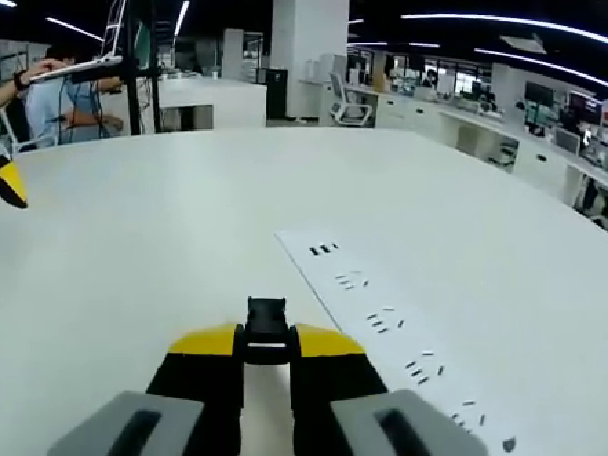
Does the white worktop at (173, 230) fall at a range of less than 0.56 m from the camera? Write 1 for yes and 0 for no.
1
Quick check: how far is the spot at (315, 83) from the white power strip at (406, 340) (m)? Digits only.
4.39
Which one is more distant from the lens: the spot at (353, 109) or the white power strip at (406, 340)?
spot at (353, 109)
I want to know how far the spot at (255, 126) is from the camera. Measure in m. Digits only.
2.02
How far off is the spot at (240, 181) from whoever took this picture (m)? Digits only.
0.35
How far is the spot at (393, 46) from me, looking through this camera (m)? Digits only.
4.88
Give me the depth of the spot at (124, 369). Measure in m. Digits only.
0.12
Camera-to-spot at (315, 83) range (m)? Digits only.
3.96
